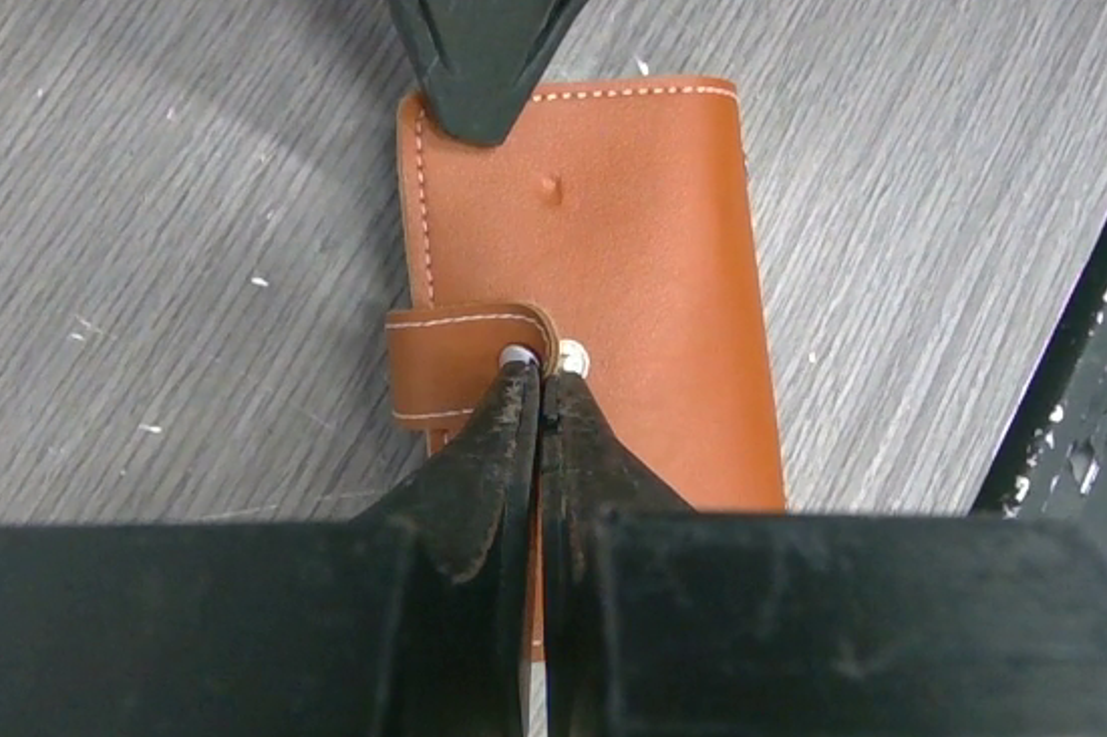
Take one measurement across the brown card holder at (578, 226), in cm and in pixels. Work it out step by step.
Actual size: about 7.1 cm
Edge pixels: (392, 317), (759, 291)
Size in the image = sqrt((759 - 392)^2 + (317 - 291)^2) = 368 px
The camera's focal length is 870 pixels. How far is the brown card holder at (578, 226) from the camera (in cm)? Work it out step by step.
Distance from the camera = focal length * actual size / size in the image = 870 * 7.1 / 368 = 16.8 cm
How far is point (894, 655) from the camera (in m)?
0.03
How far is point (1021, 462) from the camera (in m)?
0.22
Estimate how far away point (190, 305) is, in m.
0.17
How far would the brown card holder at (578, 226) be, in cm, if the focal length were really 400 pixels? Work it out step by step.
Distance from the camera = focal length * actual size / size in the image = 400 * 7.1 / 368 = 7.7 cm
